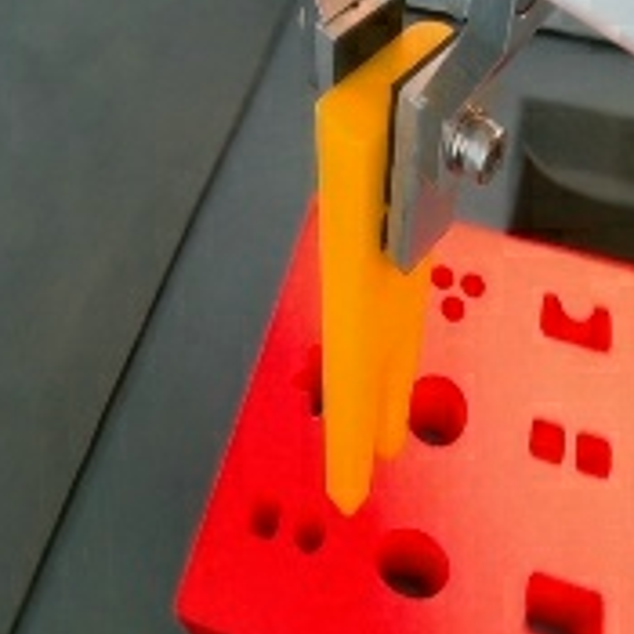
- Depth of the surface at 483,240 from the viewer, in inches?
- Roughly 14.7 inches.
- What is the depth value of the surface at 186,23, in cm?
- Approximately 49.2 centimeters.
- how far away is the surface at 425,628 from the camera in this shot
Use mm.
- That's 266 millimeters.
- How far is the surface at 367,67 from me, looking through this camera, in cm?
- About 12.6 centimeters.
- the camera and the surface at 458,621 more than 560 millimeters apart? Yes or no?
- no
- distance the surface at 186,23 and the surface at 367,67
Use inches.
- That's roughly 16.3 inches.
